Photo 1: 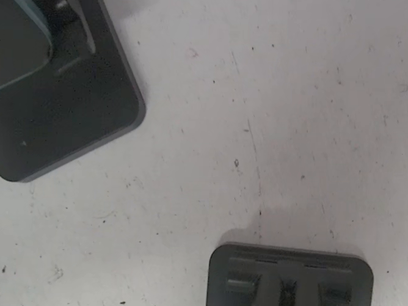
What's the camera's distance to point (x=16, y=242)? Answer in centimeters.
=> I'd estimate 20.0 centimeters.
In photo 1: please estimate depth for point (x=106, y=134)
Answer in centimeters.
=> It's about 18.7 centimeters away.
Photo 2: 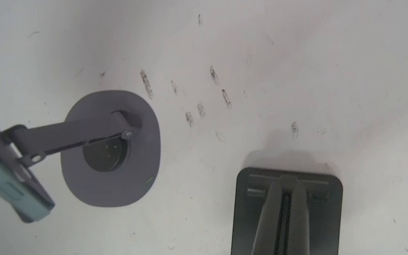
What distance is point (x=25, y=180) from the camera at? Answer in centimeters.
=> Around 12.6 centimeters.
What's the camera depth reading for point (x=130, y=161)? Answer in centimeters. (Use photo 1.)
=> It's roughly 19.2 centimeters from the lens.
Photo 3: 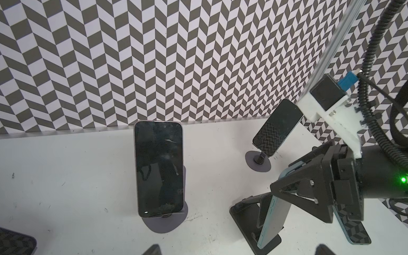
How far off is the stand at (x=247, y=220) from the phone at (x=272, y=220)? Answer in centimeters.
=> ~12.7 centimeters
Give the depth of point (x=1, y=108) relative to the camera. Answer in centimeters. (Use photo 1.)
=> The camera is 19.6 centimeters from point (x=1, y=108).
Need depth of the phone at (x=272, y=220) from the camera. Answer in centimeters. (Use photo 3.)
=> It's about 24.5 centimeters away.
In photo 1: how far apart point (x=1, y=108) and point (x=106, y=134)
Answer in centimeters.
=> Somewhere around 4.7 centimeters.
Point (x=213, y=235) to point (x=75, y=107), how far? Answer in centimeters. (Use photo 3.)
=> I get 42.1 centimeters.
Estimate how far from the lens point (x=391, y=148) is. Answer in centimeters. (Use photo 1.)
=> About 17.0 centimeters from the camera.
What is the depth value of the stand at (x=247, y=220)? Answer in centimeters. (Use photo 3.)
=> 35.8 centimeters or so.
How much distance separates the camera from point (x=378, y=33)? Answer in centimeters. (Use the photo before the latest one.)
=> Maybe 16.9 centimeters.
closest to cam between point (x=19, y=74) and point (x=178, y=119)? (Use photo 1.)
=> The closer one is point (x=19, y=74).
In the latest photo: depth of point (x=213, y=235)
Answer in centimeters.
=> Point (x=213, y=235) sits about 33.5 centimeters away.
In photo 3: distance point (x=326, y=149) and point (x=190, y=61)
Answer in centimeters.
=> I'd say 40.0 centimeters.
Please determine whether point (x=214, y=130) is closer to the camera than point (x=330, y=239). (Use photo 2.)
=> no
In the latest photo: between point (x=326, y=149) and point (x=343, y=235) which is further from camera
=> Point (x=343, y=235) sits farther back.
